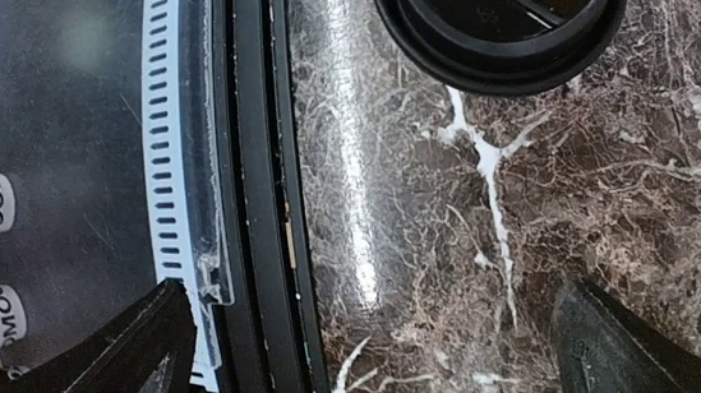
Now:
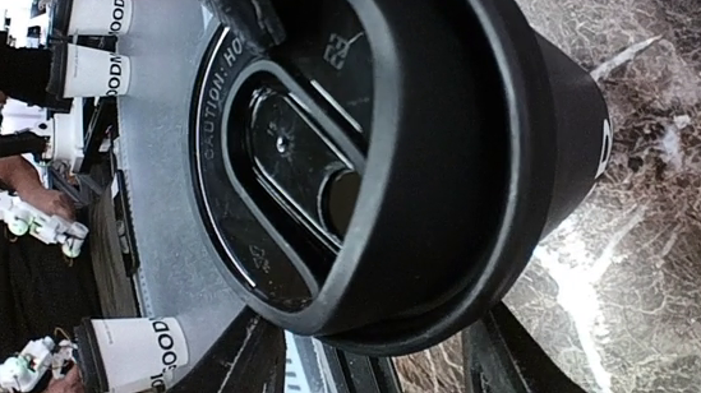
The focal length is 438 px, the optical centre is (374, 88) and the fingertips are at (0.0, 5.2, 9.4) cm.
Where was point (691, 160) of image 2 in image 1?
[585, 90]
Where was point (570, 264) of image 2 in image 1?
[491, 140]
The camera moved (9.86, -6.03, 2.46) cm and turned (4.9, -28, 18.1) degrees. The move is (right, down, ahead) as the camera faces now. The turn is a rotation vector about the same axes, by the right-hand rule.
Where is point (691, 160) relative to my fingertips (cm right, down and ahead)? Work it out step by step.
Same point in image 1: (585, 90)
Lens distortion: too large to triangulate
Depth by eye ≈ 12.2 cm
Right of the camera ≈ 10.9 cm
Down from the camera ≈ 2.5 cm
Offset = (right, down, depth) − fingertips = (10.9, 2.5, 12.2) − (0.0, 5.2, 9.4) = (10.9, -2.7, 2.8) cm
Would closing now pinch that exact spot? no
